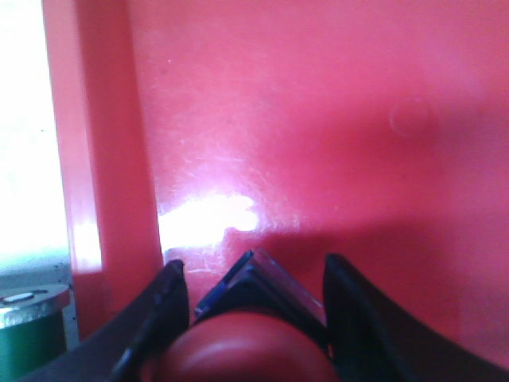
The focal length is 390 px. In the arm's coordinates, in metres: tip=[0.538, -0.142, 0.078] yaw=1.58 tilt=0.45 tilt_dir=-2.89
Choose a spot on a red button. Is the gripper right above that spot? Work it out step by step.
Red button: pixel (242, 348)
Where the gripper would land: (262, 289)
Error right in the image ~ -0.002 m
Error up in the image ~ -0.007 m
Image right, in the arm's axes = (cos(yaw), sin(yaw)) = (cos(1.58), sin(1.58)) = (-0.009, 1.000)
Image up, in the arm's axes = (-sin(yaw), cos(yaw)) = (-1.000, -0.009)
Move = error right * image right + error up * image up = -0.002 * (-0.009, 1.000) + (-0.007) * (-1.000, -0.009) = (0.007, -0.002) m
Goal = tip + move = (0.538, -0.142) + (0.007, -0.002) = (0.545, -0.144) m
Distance to move = sqrt(0.007**2 + (-0.002)**2) = 0.007 m
Lined up (within 0.02 m)? 0.007 < 0.02, so yes
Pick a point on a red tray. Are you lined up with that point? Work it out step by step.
Red tray: pixel (319, 120)
Where the gripper would land: (262, 289)
Error right in the image ~ 0.021 m
Error up in the image ~ 0.062 m
Image right, in the arm's axes = (cos(yaw), sin(yaw)) = (cos(1.58), sin(1.58)) = (-0.009, 1.000)
Image up, in the arm's axes = (-sin(yaw), cos(yaw)) = (-1.000, -0.009)
Move = error right * image right + error up * image up = 0.021 * (-0.009, 1.000) + 0.062 * (-1.000, -0.009) = (-0.062, 0.020) m
Goal = tip + move = (0.538, -0.142) + (-0.062, 0.020) = (0.476, -0.122) m
Distance to move = sqrt((-0.062)**2 + 0.020**2) = 0.065 m
Lined up (within 0.02 m)? 0.065 >= 0.02, so no
